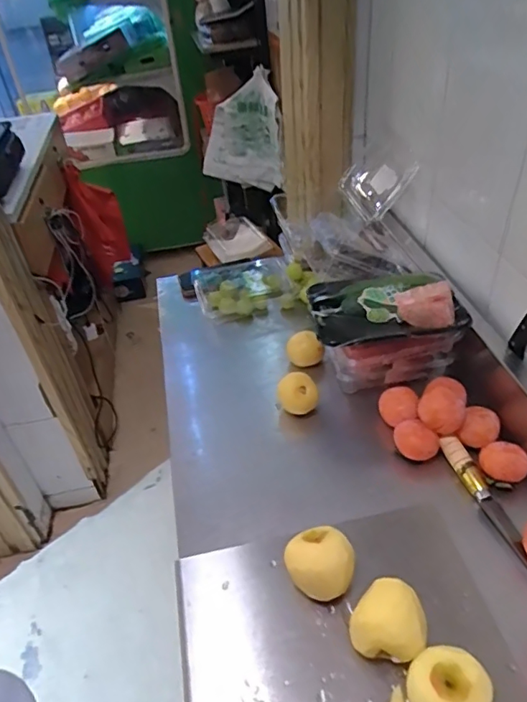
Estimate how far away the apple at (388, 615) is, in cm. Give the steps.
Opposite edges: (394, 577), (395, 663)
True size ≈ 7.9 cm
Size in pixels = √((395 - 394)² + (663 - 577)²) = 86 px
Focal length ≈ 520 px
Depth = focal length · true size / size in pixels = 520 · 7.9 / 86 = 47.8 cm
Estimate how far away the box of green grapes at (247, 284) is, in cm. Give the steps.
Opposite edges: (196, 298), (289, 282)
True size ≈ 17.1 cm
Size in pixels = √((289 - 196)² + (298 - 282)²) = 94 px
Depth = focal length · true size / size in pixels = 520 · 17.1 / 94 = 94.6 cm
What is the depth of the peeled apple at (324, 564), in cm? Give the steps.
Opposite edges: (320, 526), (320, 602)
True size ≈ 7.7 cm
Size in pixels = 602 - 526 = 76 px
Depth = focal length · true size / size in pixels = 520 · 7.7 / 76 = 52.7 cm
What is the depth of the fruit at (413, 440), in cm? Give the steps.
Opposite edges: (393, 440), (439, 440)
True size ≈ 5.7 cm
Size in pixels = 439 - 393 = 46 px
Depth = focal length · true size / size in pixels = 520 · 5.7 / 46 = 64.4 cm
